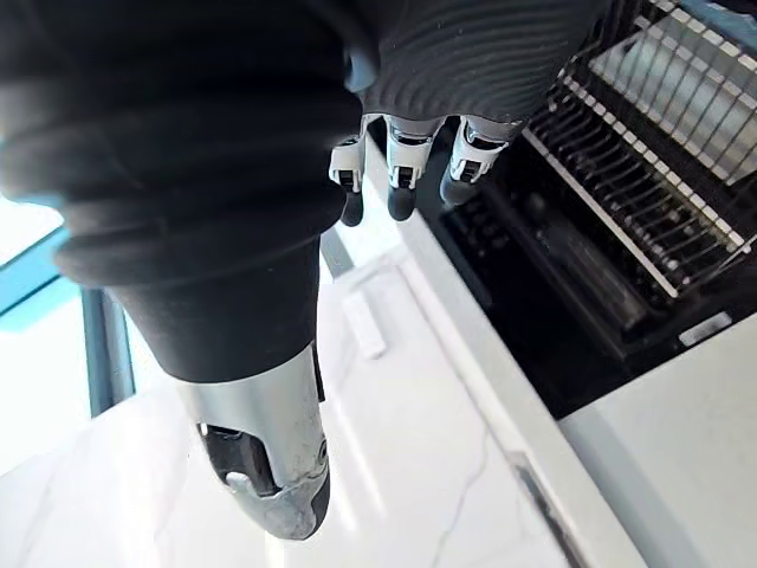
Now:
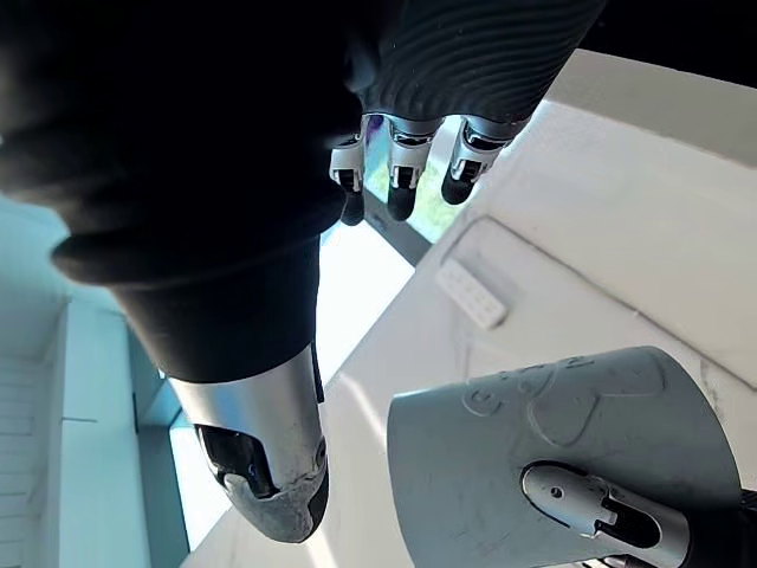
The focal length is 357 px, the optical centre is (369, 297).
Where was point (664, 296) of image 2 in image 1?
hidden
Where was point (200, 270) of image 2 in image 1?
on the gripper
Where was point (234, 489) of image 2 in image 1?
on the gripper
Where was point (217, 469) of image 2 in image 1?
on the gripper
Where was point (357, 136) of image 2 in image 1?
on the gripper
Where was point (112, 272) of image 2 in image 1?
on the gripper
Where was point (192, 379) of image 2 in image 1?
on the gripper
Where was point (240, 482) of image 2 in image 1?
on the gripper
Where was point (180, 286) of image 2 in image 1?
on the gripper
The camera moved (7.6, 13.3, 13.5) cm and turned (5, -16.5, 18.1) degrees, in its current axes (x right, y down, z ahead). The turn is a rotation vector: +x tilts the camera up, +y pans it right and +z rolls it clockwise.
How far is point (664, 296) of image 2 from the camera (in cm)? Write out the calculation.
Match in image 1: hidden, so can't triangulate
Depth ≈ 54.0 cm
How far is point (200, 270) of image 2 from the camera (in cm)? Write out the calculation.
Match in image 1: it moves with the camera, so can't triangulate
Depth ≈ 5.0 cm
